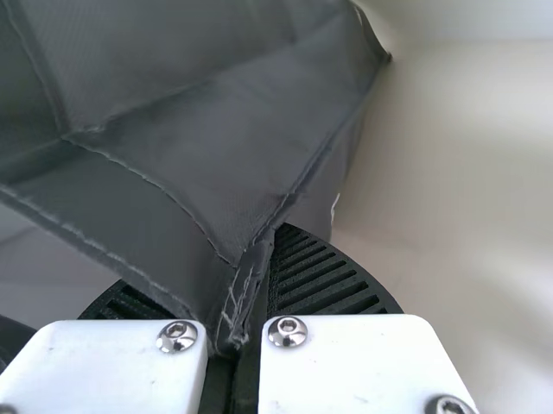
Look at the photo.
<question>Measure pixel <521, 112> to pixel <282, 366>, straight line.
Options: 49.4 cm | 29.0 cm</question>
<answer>29.0 cm</answer>
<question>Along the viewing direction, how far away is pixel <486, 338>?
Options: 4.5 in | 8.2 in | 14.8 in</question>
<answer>8.2 in</answer>
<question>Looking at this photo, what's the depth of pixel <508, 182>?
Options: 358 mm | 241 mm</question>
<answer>241 mm</answer>
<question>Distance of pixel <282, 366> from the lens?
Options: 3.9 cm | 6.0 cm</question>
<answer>6.0 cm</answer>
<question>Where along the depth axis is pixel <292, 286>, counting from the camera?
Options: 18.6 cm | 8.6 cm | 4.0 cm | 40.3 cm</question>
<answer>8.6 cm</answer>
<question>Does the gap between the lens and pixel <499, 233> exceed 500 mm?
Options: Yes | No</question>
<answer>No</answer>
